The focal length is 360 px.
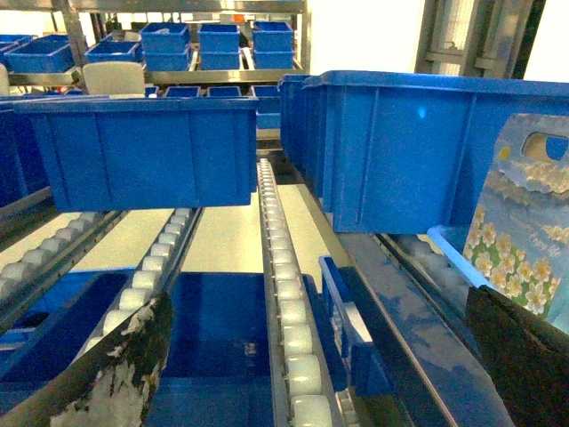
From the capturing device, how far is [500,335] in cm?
8.8

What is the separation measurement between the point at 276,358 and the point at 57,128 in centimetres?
46.9

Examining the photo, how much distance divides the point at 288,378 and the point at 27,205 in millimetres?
502

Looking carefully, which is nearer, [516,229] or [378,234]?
[516,229]

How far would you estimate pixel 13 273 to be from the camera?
0.395 m

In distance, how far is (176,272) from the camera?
1.447 feet

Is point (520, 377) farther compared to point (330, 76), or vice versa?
point (330, 76)

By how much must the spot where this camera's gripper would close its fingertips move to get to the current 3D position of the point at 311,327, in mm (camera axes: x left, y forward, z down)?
(-7, 203, 69)

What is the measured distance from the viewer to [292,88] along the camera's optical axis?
2.382 ft

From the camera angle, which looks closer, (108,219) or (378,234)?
(378,234)

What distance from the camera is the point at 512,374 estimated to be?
8.3 cm

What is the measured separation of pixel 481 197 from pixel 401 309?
0.136 m

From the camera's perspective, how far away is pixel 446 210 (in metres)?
0.412

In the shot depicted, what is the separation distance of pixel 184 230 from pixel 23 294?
20.7 cm

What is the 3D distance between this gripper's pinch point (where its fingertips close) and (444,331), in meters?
0.180

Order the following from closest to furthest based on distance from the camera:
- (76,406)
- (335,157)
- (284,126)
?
(76,406) → (335,157) → (284,126)

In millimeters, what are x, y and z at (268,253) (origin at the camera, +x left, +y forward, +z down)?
(30, 450, 43)

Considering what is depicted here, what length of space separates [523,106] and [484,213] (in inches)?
5.70

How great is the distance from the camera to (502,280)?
0.923 feet

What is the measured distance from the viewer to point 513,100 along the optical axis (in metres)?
0.370

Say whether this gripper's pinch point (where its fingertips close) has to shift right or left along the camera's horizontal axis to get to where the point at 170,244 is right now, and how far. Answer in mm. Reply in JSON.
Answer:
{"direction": "left", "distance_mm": 168}

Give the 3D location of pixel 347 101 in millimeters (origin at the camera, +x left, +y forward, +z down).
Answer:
(-54, 358, -118)

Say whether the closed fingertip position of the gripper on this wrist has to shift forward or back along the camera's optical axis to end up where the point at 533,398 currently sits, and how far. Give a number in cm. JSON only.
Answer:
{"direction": "back", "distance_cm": 2.2}

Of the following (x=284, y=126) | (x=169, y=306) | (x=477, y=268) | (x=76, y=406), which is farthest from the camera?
(x=284, y=126)

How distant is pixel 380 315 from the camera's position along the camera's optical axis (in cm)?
27.3

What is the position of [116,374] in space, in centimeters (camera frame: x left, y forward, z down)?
(3.6, 7.1, 3.1)

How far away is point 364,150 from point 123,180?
0.384 meters
